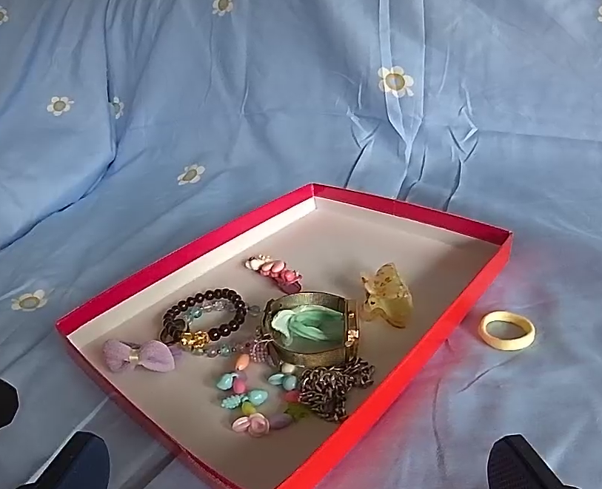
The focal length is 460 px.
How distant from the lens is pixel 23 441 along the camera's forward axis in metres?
0.236

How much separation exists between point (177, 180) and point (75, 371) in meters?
0.432

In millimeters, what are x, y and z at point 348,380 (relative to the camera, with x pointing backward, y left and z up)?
(-246, -27, -76)

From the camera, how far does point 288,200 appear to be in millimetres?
445

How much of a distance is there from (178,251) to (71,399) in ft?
0.484

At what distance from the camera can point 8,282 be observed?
1.627ft

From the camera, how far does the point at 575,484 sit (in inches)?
6.03

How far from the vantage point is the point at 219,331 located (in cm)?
29.0

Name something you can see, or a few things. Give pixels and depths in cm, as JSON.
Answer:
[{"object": "bedspread", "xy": [435, 93], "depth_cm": 53.9}, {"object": "tray", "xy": [412, 354], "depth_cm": 22.7}]

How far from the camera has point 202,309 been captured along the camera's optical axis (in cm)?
32.7

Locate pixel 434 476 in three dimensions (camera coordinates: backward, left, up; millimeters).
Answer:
(-178, -60, -101)

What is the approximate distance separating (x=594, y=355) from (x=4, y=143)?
87.1 centimetres

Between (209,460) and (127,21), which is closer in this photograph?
(209,460)

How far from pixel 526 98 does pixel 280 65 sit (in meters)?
0.342

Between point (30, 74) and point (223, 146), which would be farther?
point (30, 74)

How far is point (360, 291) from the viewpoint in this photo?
33.1 centimetres

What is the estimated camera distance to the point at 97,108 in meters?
0.795

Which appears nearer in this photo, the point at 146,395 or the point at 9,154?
the point at 146,395
